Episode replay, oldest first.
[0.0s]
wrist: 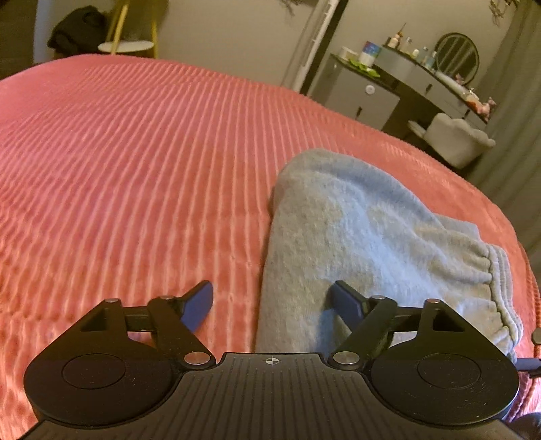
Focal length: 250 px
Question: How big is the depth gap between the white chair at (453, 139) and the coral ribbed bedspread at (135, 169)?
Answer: 93.2 centimeters.

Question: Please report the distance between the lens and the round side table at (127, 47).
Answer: 110.2 centimeters.

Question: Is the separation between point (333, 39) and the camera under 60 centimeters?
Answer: No.

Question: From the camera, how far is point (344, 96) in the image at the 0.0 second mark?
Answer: 125.1 centimeters.

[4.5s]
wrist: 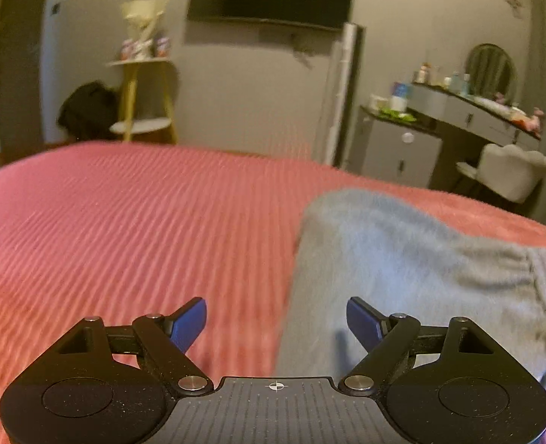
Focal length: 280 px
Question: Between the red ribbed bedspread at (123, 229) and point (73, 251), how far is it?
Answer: 7.1 centimeters.

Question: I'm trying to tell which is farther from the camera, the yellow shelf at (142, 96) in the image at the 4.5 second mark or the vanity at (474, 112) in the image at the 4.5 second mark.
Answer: The yellow shelf.

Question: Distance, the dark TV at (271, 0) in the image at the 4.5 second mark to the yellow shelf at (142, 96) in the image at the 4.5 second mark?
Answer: 109.6 centimeters.

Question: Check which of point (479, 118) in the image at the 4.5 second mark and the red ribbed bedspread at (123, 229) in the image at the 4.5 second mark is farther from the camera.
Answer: Point (479, 118) in the image at the 4.5 second mark.

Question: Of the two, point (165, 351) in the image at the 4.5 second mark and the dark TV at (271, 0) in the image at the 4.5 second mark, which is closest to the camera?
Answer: Point (165, 351) in the image at the 4.5 second mark.

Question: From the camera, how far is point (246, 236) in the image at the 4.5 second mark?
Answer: 33.9 centimeters.

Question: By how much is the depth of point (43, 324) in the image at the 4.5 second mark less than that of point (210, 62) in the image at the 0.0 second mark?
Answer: 134.4 centimeters.

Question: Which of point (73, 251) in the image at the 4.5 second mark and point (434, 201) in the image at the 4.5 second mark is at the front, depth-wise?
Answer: Point (73, 251) in the image at the 4.5 second mark.

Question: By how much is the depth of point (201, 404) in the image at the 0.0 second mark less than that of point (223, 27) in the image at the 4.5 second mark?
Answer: 147.1 centimeters.

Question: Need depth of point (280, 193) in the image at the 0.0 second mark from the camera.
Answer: 21.9 centimeters.

